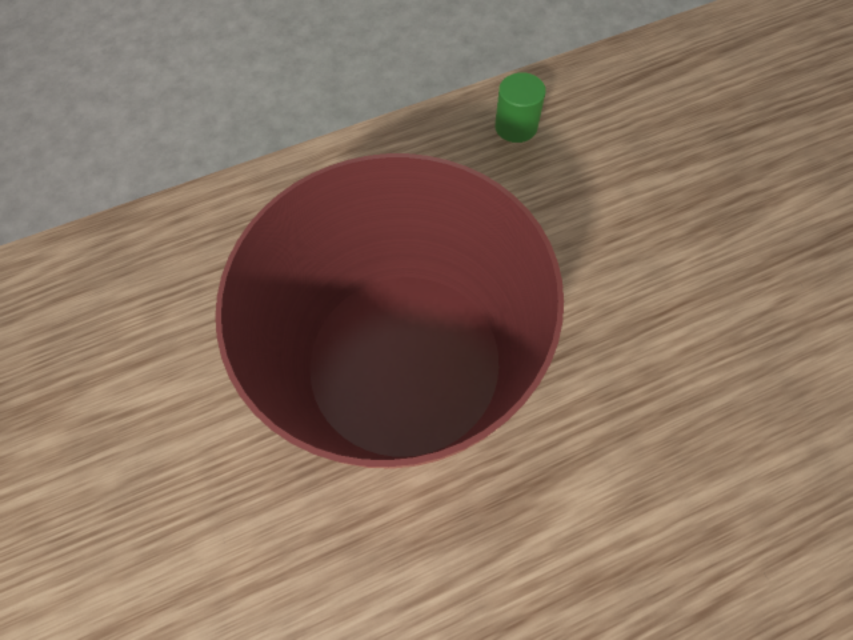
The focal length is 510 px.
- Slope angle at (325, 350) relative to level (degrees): 0
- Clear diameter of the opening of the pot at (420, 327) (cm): 21
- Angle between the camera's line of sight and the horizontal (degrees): 66
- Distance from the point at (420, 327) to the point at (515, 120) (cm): 24
